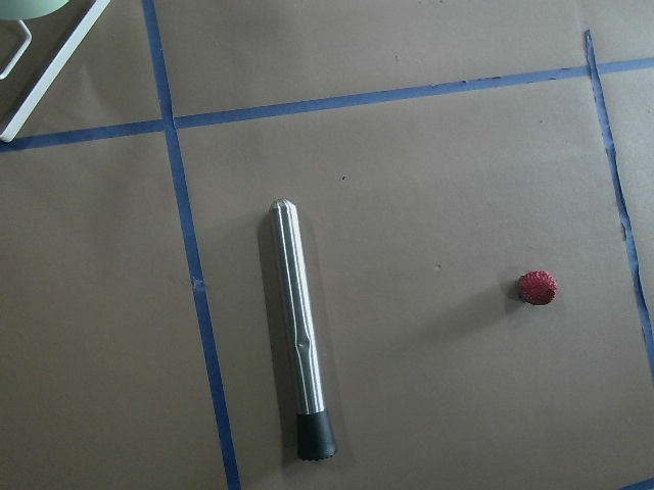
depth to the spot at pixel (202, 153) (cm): 39.4
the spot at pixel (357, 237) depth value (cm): 41.1
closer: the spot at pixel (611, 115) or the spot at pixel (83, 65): spot at pixel (83, 65)
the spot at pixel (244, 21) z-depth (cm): 40.8
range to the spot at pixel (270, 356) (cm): 39.2
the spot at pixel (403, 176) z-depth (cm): 42.1
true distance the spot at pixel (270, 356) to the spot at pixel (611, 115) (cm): 39.6
